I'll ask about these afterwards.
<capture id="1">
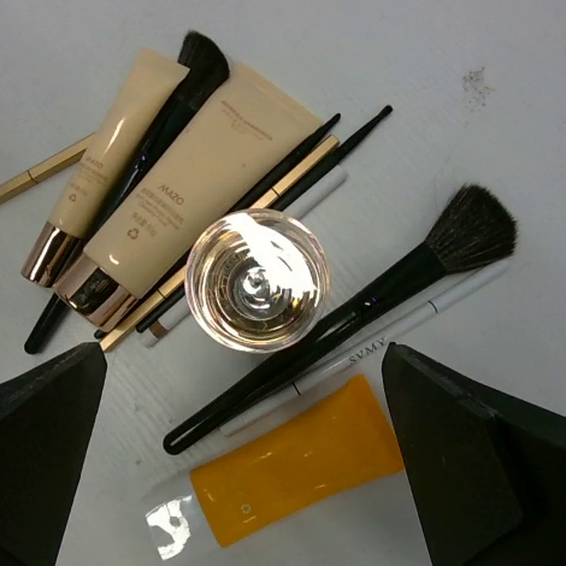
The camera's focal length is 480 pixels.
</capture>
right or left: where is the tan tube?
left
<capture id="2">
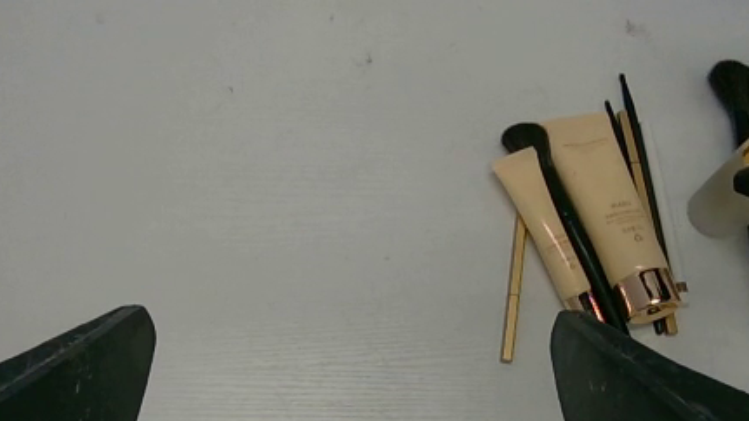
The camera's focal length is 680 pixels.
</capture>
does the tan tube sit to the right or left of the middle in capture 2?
right
